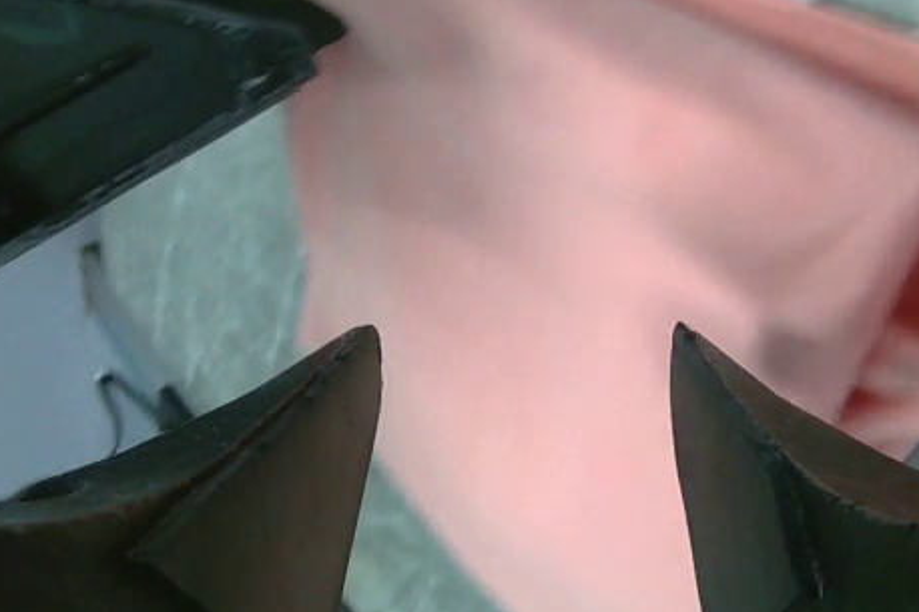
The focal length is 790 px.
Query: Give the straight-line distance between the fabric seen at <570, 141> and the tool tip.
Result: 2.7 in.
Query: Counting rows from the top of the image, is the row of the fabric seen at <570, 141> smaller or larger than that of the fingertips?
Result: Smaller.
